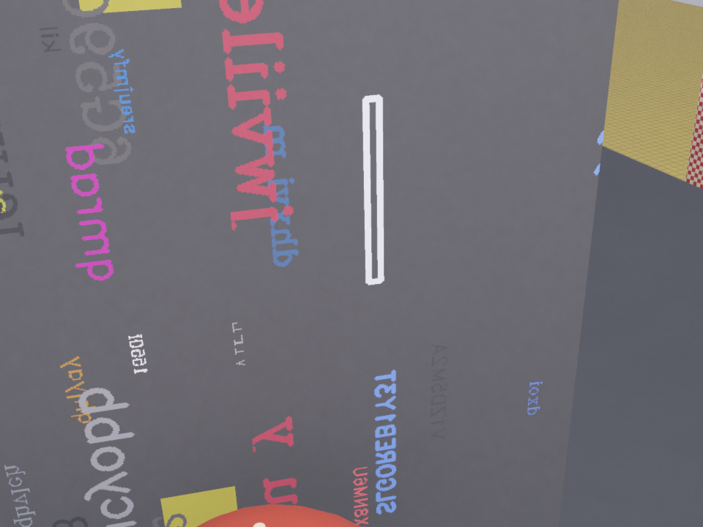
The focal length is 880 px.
Checking the surface at column 358, row 450 against the surface at column 608, row 108, the one with less depth is the surface at column 358, row 450.
Seen from the camera, the surface at column 573, row 265 lies at a depth of 23.9 cm.
Between the surface at column 42, row 478 and the surface at column 463, row 20, the one that comes first in depth is the surface at column 463, row 20.
Measured from the camera, the surface at column 471, row 228 is 22.7 cm away.
The surface at column 284, row 312 is at a depth of 22.6 cm.
The straight-line distance between the surface at column 471, row 228 and the surface at column 463, row 20 is 5.4 cm.
